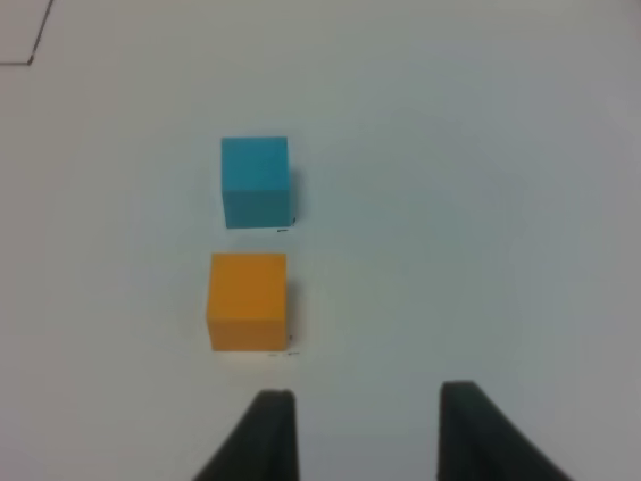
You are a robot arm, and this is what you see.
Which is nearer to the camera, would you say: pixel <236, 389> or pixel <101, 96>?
Between pixel <236, 389> and pixel <101, 96>, the lens is nearest to pixel <236, 389>.

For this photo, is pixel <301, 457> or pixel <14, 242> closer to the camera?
Comparing how far pixel <301, 457> and pixel <14, 242> are from the camera, the nearer is pixel <301, 457>.

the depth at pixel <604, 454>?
In this image, the depth of pixel <604, 454> is roughly 36.4 centimeters.

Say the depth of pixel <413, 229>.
Measured from the camera, pixel <413, 229> is 44.4 centimeters away.

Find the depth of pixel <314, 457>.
The range from the camera to pixel <314, 457> is 35.7 centimeters.

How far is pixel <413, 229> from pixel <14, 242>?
Pixel <413, 229> and pixel <14, 242> are 24.4 centimeters apart.

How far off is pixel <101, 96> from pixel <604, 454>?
Taking depth into account, pixel <604, 454> and pixel <101, 96> are 39.6 centimeters apart.

